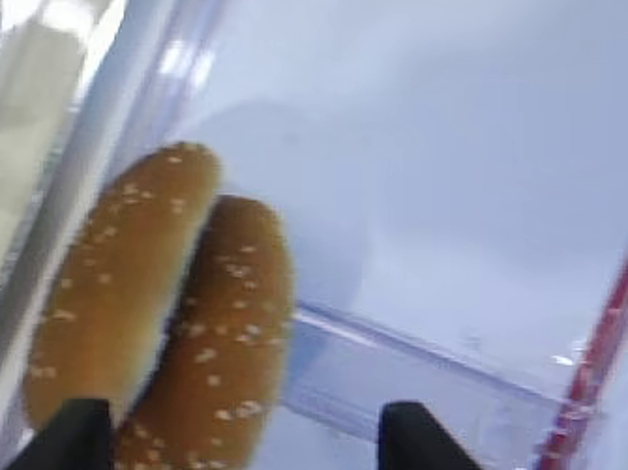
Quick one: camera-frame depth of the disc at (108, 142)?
Not in the image
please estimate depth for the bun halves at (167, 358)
Approximately 0.221 meters
